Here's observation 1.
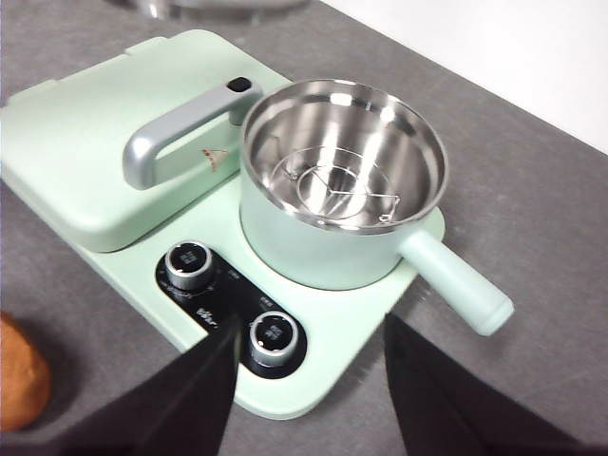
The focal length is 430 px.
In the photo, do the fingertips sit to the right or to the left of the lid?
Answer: right
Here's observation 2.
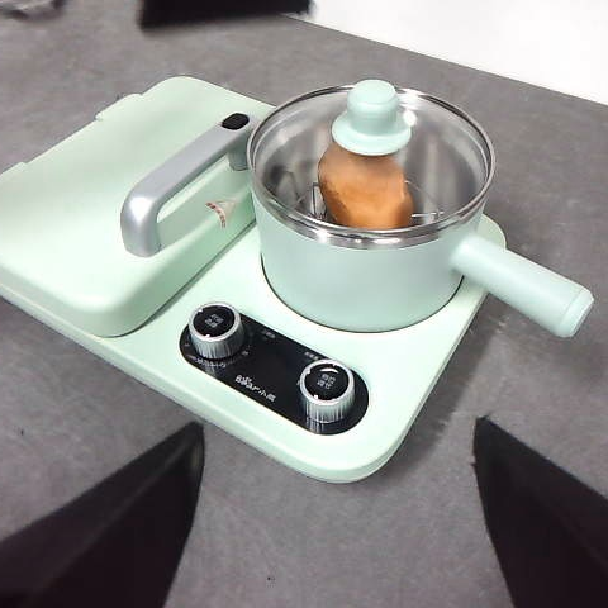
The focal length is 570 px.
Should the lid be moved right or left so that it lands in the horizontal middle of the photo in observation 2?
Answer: left
